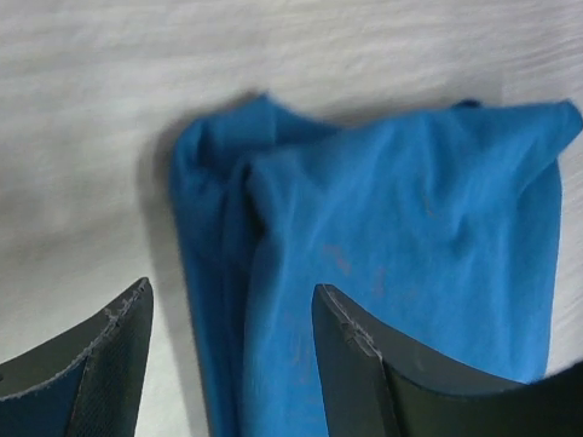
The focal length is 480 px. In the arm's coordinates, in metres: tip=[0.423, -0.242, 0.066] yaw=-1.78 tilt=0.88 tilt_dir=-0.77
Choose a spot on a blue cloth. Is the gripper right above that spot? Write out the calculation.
Blue cloth: pixel (423, 212)
Where the gripper would land: (170, 260)
Offset right in the picture: about 0.118 m
Offset up in the picture: about 0.015 m
Picture right, in the arm's axes = (cos(yaw), sin(yaw)) = (cos(-1.78), sin(-1.78)) = (-0.208, -0.978)
Picture up, in the arm's axes = (-sin(yaw), cos(yaw)) = (0.978, -0.208)
Move = offset right * picture right + offset up * picture up = 0.118 * (-0.208, -0.978) + 0.015 * (0.978, -0.208) = (-0.010, -0.119) m
Target = tip + move = (0.423, -0.242) + (-0.010, -0.119) = (0.413, -0.361) m
Distance to move = sqrt((-0.010)^2 + (-0.119)^2) = 0.119 m
Lined up (within 0.02 m)? 0.119 >= 0.02, so no
